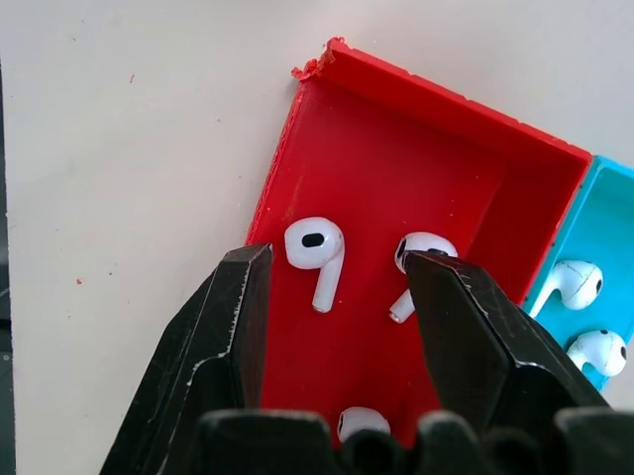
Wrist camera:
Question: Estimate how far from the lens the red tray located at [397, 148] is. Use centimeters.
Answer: Around 11.5 centimeters.

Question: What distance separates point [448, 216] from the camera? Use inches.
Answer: Around 4.8 inches.

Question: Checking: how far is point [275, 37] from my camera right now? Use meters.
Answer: Around 0.108 meters.

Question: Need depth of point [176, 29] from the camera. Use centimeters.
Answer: Around 10.6 centimeters.

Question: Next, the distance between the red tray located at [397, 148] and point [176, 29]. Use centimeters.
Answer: Around 7.0 centimeters.

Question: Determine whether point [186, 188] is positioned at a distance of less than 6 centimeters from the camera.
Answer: No.

